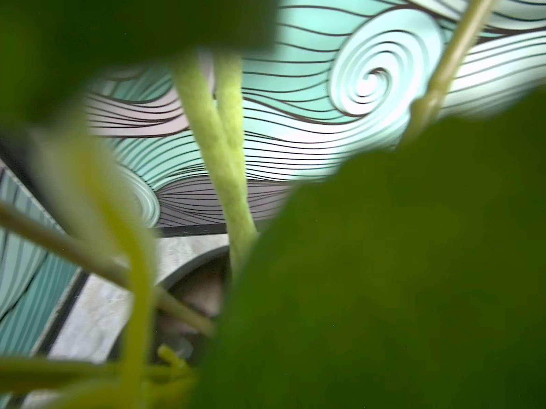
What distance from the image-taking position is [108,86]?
24.9 centimetres

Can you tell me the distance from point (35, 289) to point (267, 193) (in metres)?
0.340

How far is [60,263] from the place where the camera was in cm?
32.5

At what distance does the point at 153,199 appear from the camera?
1.157 ft

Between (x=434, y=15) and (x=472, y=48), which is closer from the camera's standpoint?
(x=434, y=15)

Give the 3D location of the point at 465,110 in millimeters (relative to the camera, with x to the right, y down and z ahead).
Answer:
(238, -108, 300)

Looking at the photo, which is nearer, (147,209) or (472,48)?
(472,48)

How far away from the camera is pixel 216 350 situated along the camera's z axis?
5.2 centimetres

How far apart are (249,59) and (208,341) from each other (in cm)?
25.9

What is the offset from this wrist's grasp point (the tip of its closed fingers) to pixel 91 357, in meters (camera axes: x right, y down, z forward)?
(-0.194, 0.105, 0.144)

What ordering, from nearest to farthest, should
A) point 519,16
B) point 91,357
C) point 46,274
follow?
point 91,357 → point 519,16 → point 46,274

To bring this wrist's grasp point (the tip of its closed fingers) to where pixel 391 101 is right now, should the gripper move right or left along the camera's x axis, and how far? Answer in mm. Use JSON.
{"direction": "right", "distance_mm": 156}

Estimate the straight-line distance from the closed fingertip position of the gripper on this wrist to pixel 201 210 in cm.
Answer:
30.5

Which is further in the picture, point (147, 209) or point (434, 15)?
point (147, 209)

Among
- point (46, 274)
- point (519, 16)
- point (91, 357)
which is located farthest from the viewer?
point (46, 274)

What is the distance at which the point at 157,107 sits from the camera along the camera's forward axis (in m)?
0.270

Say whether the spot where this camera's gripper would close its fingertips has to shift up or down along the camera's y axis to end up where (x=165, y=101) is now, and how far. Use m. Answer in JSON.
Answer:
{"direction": "up", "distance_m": 0.166}

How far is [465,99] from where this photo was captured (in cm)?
31.6

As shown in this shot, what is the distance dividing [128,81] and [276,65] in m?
0.166

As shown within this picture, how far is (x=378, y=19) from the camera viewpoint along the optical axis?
0.249m

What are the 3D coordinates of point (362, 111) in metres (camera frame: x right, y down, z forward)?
(0.115, -0.113, 0.308)

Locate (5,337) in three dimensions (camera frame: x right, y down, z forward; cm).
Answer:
(-31.2, 14.5, 24.6)

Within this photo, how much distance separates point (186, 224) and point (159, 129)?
15.8cm

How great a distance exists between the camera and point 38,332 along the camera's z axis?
10.41 inches

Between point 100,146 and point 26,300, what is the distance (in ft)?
0.683

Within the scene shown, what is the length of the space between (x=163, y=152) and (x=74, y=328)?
22.8 cm

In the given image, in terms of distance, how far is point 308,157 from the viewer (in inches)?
13.32
